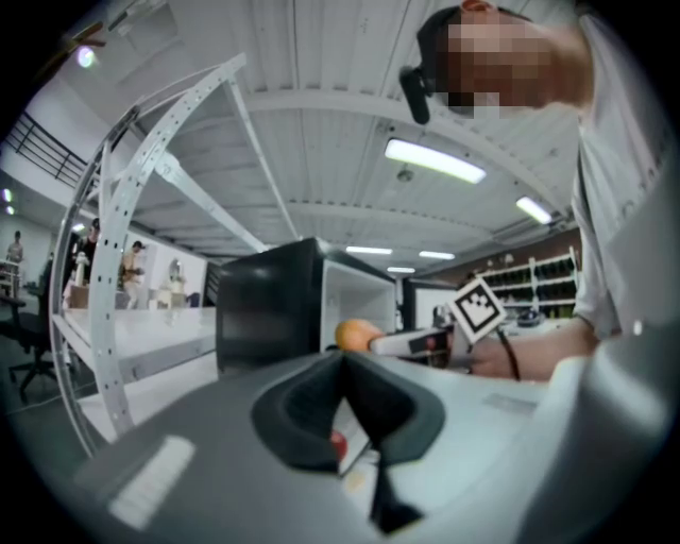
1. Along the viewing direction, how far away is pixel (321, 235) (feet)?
Maybe 14 feet.
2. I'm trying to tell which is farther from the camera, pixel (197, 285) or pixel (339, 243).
Pixel (339, 243).
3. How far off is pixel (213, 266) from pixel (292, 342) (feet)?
approx 14 feet
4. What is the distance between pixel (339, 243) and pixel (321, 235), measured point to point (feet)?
~2 feet
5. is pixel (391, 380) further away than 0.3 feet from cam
no
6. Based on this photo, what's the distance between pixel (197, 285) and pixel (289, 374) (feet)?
It comes to 13 feet.
